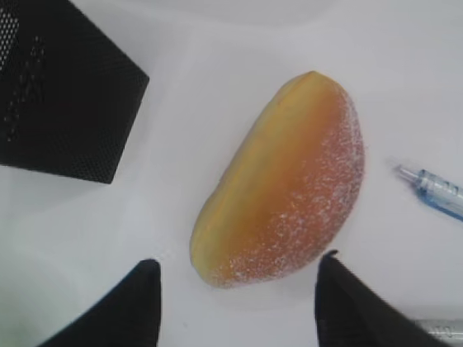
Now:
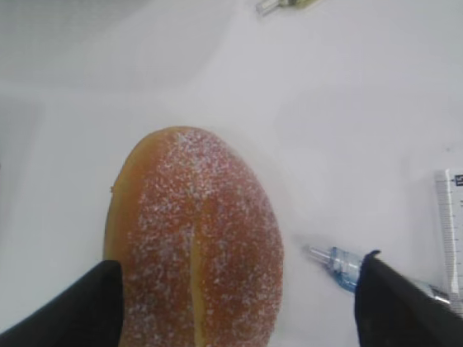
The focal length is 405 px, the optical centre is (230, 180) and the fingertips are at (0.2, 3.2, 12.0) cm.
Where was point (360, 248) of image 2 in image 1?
[443, 171]
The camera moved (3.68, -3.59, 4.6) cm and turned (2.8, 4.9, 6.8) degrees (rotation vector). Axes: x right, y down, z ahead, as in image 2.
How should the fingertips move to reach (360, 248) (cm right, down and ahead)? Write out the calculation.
Match in image 1: (443, 171)
Lens distortion: small
With the camera's turn undone = (443, 171) rotated by (-2.8, -4.9, -6.8) degrees = (399, 169)
Parallax in y = 169 - 248 = -79 px
Pixels from centre = 169 - 180 = -11 px
Depth = (focal length * move down - pixels from centre * move ahead) / parallax = (405 * (-3.59) - (-11) * 4.6) / (-79) = (-1453.95 - (-50.6)) / (-79) = -1403.35 / (-79) = 17.8 cm
Right of the camera = (x - centre x) * depth / focal length = (360 - 230) * 17.8 / 405 = 5.7 cm
Down from the camera = (y - centre y) * depth / focal length = (248 - 180) * 17.8 / 405 = 3.0 cm
Offset = (right, down, depth) - fingertips = (5.7, 3.0, 17.8) - (0.2, 3.2, 12.0) = (5.5, -0.2, 5.8) cm
Is that point where the fingertips would close? no
